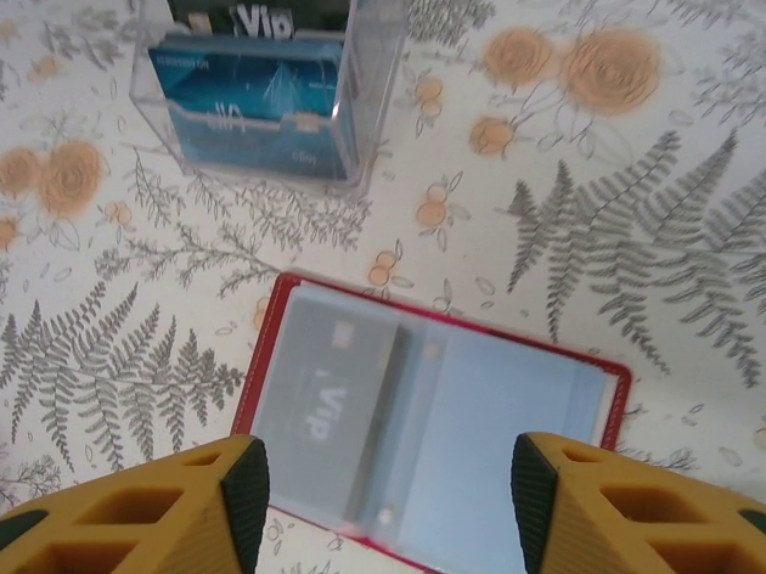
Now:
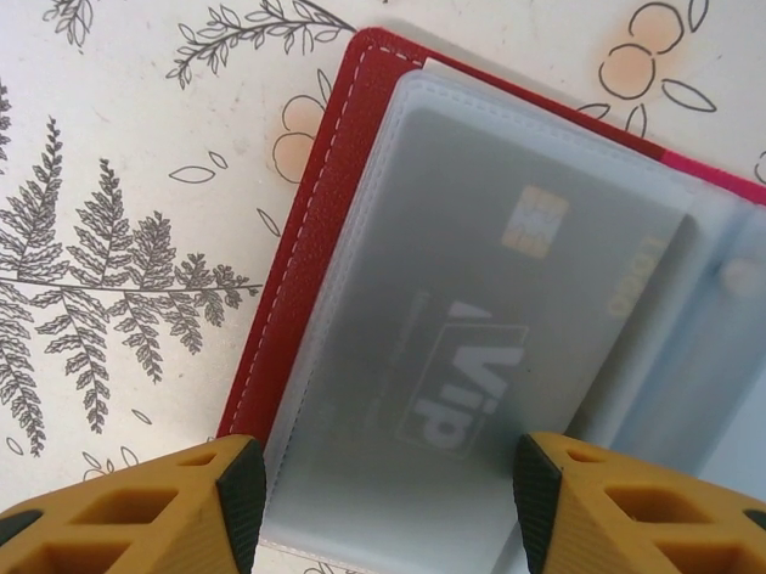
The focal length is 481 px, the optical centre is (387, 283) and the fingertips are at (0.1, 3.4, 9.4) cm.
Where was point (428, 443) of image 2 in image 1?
[313, 437]
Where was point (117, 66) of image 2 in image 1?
[199, 294]
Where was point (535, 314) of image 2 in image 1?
[349, 372]
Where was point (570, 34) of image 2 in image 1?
[356, 265]
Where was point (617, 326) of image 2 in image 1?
[382, 374]
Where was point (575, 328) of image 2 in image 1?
[366, 377]
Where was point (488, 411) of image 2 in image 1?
[336, 419]
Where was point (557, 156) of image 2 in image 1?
[348, 309]
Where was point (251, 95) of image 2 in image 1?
[246, 299]
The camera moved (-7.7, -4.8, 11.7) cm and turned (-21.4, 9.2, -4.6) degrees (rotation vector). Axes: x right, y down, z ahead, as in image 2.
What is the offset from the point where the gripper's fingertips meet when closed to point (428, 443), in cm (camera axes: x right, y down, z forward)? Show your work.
Match in image 1: (313, 437)
Lens distortion: small
Without the rotation = (313, 437) rotated by (21.4, -9.2, 4.6) degrees = (231, 245)
Disparity in y = 245 - 443 = -198 px
Pixels from centre = 245 - 283 = -38 px
Depth = (focal length · move down - pixels from centre · move ahead) / disparity = (481 · (-4.8) - (-38) · 11.7) / (-198) = (-2308.8 - (-444.6)) / (-198) = -1864.2 / (-198) = 9.4 cm
Right of the camera = (x - centre x) · depth / focal length = (428 - 387) · 9.4 / 481 = 0.8 cm
Down from the camera = (y - centre y) · depth / focal length = (443 - 283) · 9.4 / 481 = 3.1 cm
From the fingertips = (right, down, depth) - fingertips = (0.8, 3.1, 9.4) - (0.1, 3.4, 9.4) = (0.7, -0.3, 0.0) cm
Would the fingertips close on that exact spot? yes
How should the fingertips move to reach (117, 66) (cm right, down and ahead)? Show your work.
Match in image 1: (199, 294)
Lens distortion: small
Without the rotation = (199, 294) rotated by (21.4, -9.2, 4.6) degrees = (91, 78)
Disparity in x = 91 - 117 = -26 px
Pixels from centre = 91 - 387 = -296 px
Depth = (focal length · move right - pixels from centre · move ahead) / disparity = (481 · (-7.7) - (-296) · 11.7) / (-26) = (-3703.7 - (-3463.2)) / (-26) = -240.5 / (-26) = 9.2 cm
Right of the camera = (x - centre x) · depth / focal length = (117 - 387) · 9.2 / 481 = -5.2 cm
Down from the camera = (y - centre y) · depth / focal length = (66 - 283) · 9.2 / 481 = -4.2 cm
From the fingertips = (right, down, depth) - fingertips = (-5.2, -4.2, 9.2) - (0.1, 3.4, 9.4) = (-5.3, -7.6, -0.2) cm
Would the fingertips close on that exact spot? no
